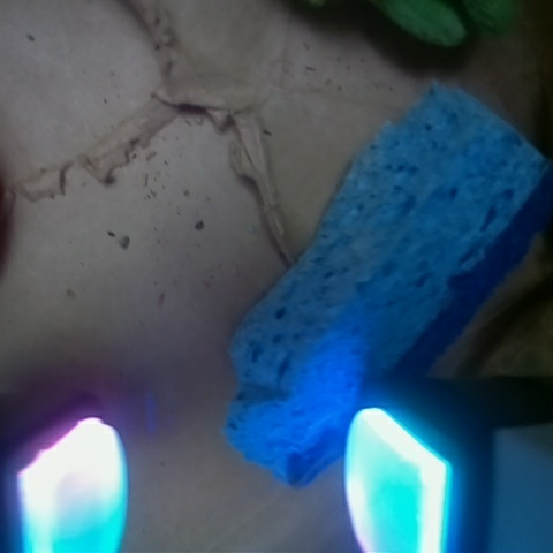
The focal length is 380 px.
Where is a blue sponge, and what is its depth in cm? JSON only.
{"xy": [441, 206], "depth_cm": 7.3}
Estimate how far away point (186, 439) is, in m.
0.090
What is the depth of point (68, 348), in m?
0.086
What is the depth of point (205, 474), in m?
0.092
